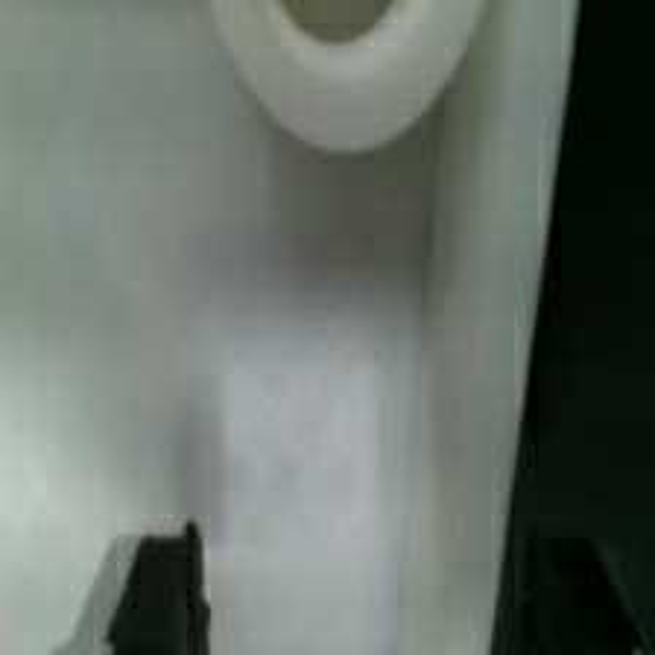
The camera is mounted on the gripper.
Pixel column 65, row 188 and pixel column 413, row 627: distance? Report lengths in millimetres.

About 89 millimetres

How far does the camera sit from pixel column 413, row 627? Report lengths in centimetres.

About 10.7 centimetres

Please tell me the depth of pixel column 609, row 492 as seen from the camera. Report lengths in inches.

About 4.2 inches

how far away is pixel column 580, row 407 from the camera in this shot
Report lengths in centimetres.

About 10.2 centimetres

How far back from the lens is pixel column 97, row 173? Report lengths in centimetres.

About 8.3 centimetres

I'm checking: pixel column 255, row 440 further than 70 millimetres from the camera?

Yes

